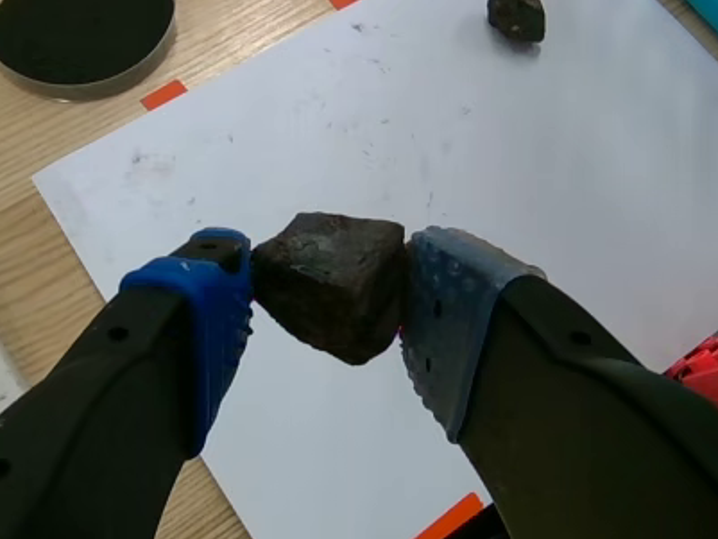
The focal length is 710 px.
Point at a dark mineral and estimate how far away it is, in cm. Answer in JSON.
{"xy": [514, 8], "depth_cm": 31.6}
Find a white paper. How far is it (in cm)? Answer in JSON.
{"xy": [606, 151], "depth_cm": 31.3}
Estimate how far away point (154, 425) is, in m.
0.104
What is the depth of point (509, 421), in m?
0.105
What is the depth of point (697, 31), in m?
0.336
